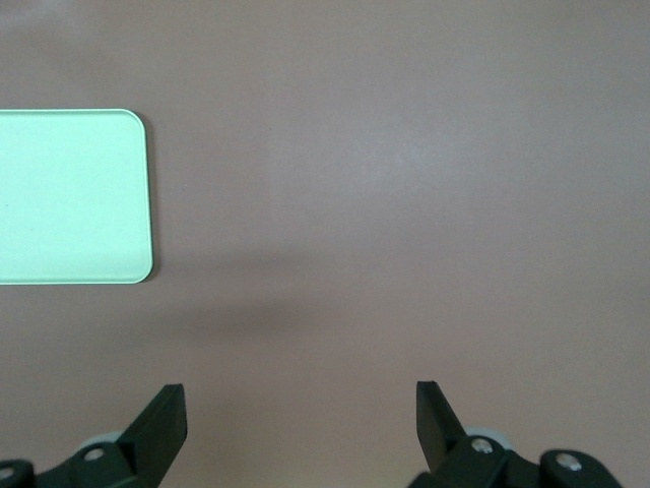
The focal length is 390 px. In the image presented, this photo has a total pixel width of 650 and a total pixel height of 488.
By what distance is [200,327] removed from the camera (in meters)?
0.628

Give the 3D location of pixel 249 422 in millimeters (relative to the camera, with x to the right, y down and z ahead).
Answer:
(-129, 292, 646)

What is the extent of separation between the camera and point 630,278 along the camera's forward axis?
2.024 feet

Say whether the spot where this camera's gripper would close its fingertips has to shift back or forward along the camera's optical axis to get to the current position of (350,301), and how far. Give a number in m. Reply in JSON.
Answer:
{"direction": "forward", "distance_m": 0.459}

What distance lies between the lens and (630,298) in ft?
2.037

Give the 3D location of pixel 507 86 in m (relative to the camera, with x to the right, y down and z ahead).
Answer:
(0.270, -0.238, 0.585)

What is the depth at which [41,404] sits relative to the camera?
643 mm

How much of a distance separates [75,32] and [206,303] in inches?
17.70

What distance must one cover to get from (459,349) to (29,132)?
747mm

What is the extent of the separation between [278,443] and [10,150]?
0.623 metres

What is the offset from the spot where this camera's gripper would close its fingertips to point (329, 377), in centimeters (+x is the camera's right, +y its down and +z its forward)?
(1.4, 15.4, 47.3)

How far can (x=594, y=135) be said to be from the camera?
592 mm

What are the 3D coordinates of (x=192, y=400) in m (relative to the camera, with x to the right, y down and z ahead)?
(-0.222, 0.254, 0.642)

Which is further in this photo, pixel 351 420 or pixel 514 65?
pixel 351 420

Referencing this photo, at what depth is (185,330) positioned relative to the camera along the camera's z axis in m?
0.629

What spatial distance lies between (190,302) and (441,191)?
43.0 centimetres

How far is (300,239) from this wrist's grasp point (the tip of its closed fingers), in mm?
455

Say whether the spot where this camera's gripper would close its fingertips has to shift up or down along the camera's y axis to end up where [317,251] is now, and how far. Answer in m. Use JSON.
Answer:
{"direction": "up", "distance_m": 0.050}

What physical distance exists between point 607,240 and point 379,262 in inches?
14.19

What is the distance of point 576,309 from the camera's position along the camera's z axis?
623 mm

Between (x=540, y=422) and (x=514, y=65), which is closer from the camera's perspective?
(x=514, y=65)

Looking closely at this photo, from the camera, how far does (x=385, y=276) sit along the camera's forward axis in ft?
2.029

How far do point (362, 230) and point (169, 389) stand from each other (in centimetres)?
48.5

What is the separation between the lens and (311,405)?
64.3cm
